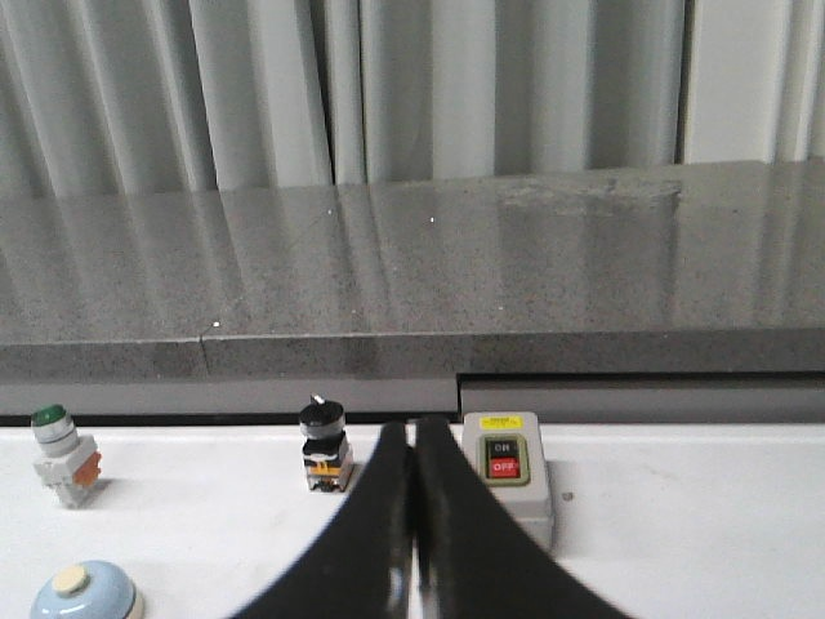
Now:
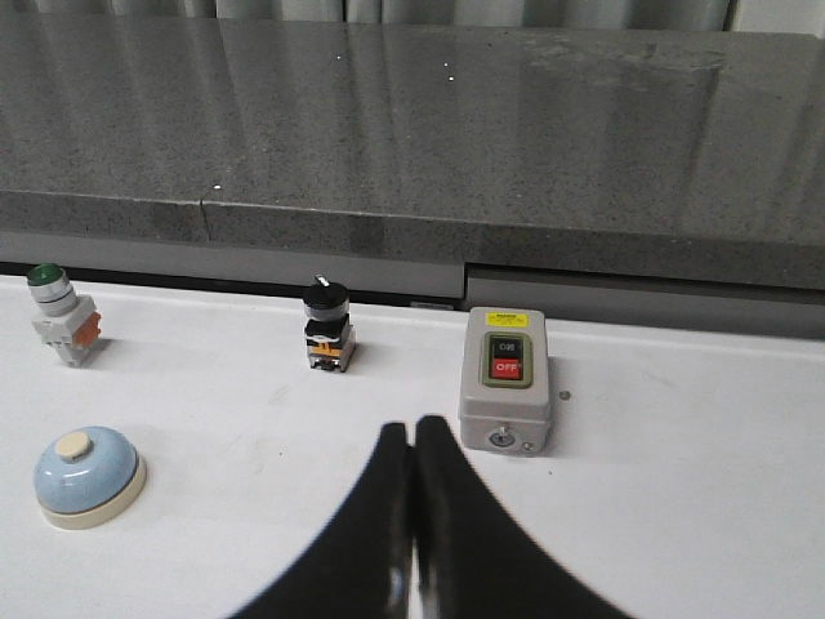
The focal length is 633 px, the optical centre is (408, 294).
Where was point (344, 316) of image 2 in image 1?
[341, 433]
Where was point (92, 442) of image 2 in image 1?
[89, 576]
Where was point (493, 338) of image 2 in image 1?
[488, 440]
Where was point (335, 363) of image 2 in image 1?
[334, 482]
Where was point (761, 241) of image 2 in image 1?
[733, 328]
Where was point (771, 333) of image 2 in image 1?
[765, 422]
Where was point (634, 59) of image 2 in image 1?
[598, 192]
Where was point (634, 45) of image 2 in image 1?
[597, 181]
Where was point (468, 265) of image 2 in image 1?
[459, 376]
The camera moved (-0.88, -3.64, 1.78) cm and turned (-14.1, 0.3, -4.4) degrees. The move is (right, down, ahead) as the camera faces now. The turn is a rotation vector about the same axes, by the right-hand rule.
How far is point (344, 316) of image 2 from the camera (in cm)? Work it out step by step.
In image 1: (341, 433)
Lens distortion: small
With the camera's turn undone = (341, 433) rotated by (14.1, -0.3, 4.4) degrees = (335, 270)
Parallax in y = 270 - 316 = -46 px
Pixels from centre = 270 - 294 = -24 px
Depth = (focal length * move down - pixels from centre * move ahead) / parallax = (633 * (-3.64) - (-24) * 1.78) / (-46) = (-2304.12 - (-42.72)) / (-46) = -2261.4 / (-46) = 49.2 cm
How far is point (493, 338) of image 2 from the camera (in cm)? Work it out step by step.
In image 1: (488, 440)
Lens distortion: small
With the camera's turn undone = (488, 440) rotated by (14.1, -0.3, 4.4) degrees = (477, 287)
Parallax in y = 287 - 338 = -51 px
Pixels from centre = 287 - 294 = -7 px
Depth = (focal length * move down - pixels from centre * move ahead) / parallax = (633 * (-3.64) - (-7) * 1.78) / (-51) = (-2304.12 - (-12.46)) / (-51) = -2291.66 / (-51) = 44.9 cm
